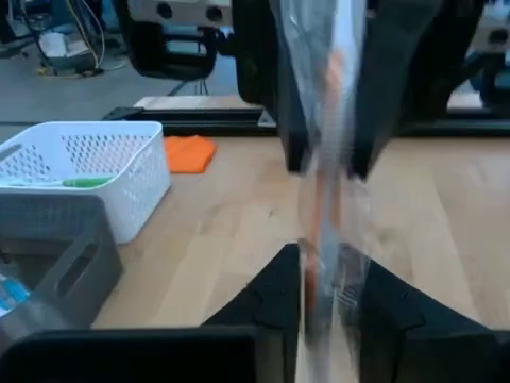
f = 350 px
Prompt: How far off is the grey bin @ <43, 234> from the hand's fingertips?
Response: 0.386 meters

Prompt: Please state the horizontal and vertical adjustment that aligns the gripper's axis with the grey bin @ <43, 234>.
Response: left by 0.278 meters and down by 0.115 meters

